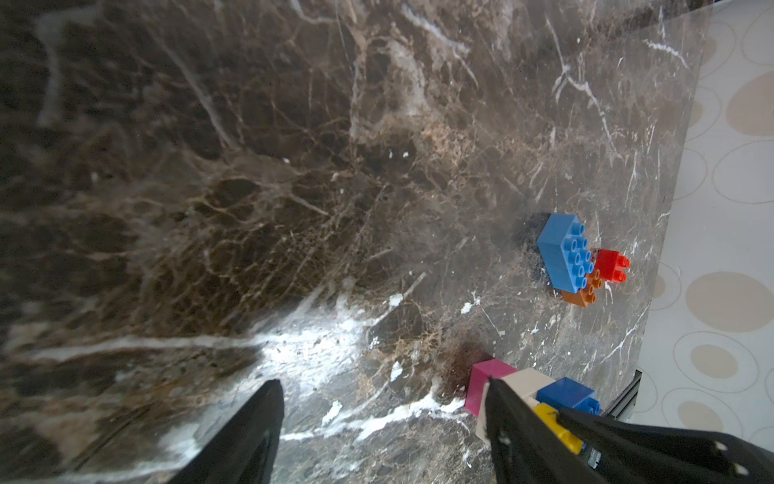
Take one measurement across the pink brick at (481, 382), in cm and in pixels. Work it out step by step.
Actual size ≈ 3.9 cm
Opposite edges: (465, 402), (501, 361)
Size in the image = √((501 - 465)² + (402 - 361)²) = 55 px
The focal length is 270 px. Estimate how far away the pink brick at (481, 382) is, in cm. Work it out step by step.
Distance = focal length · actual size / size in the image = 270 · 3.9 / 55 = 19.1 cm
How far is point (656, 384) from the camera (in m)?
0.58
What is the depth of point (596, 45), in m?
0.24
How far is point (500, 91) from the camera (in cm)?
17.0
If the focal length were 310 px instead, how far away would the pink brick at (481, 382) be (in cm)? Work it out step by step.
Distance = focal length · actual size / size in the image = 310 · 3.9 / 55 = 22.0 cm
